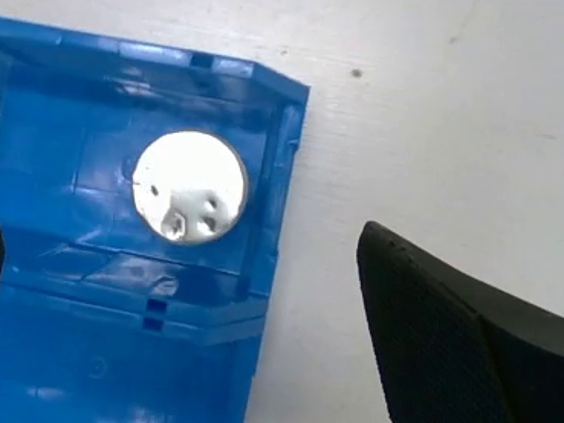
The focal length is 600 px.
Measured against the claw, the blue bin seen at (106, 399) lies left.
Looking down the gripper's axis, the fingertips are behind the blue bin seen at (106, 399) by 6.7 cm.
